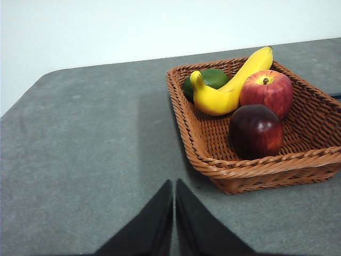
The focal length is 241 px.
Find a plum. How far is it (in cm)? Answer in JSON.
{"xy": [256, 131], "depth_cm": 26.2}
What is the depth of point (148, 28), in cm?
65.2
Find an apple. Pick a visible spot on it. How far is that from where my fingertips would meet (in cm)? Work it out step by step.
Where the fingertips would meet: at (176, 186), depth ≈ 12.3 cm
Apple: at (266, 92), depth ≈ 31.4 cm
Ahead = object depth − fingertip depth = 31.4 − 12.3 = 19.1 cm
Right of the fingertips ≈ 11.8 cm
Down from the fingertips ≈ -7.6 cm
Straight-line distance = √(ahead² + right² + down²) = √(19.1² + 11.8² + (-7.6)²) = 23.7 cm
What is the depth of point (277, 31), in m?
0.703
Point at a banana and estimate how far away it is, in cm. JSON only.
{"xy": [231, 86], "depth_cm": 37.6}
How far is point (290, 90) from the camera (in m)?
0.321
